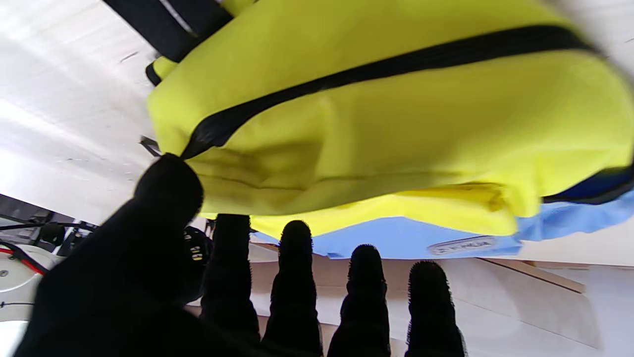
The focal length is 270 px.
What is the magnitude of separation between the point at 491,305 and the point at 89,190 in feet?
2.780

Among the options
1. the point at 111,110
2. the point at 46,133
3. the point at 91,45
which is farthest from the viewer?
the point at 46,133

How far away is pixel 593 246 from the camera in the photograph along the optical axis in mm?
373

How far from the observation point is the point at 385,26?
0.121m

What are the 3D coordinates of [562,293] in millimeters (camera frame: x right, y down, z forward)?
(491, 207, 502)

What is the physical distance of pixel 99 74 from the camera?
0.737 feet

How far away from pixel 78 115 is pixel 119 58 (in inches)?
5.67

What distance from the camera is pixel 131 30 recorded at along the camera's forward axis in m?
0.176

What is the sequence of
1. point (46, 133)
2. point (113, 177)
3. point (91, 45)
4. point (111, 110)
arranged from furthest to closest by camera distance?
point (113, 177), point (46, 133), point (111, 110), point (91, 45)

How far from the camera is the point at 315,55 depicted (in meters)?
0.132

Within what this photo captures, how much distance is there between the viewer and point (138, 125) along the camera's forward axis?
0.960 feet

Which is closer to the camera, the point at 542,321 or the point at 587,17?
the point at 587,17

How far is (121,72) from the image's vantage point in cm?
21.7

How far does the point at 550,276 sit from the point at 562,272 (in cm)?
2.4

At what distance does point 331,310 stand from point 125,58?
59.4cm

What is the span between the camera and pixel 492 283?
0.537 metres

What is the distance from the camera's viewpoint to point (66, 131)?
0.331 meters

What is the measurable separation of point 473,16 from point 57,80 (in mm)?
321

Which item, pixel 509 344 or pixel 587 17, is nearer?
pixel 587 17

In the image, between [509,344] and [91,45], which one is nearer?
[91,45]

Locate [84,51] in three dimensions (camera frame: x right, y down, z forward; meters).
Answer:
(-0.165, -0.100, 0.201)

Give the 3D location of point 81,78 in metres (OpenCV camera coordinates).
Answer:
(-0.192, -0.092, 0.231)

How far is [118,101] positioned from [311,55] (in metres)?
0.219
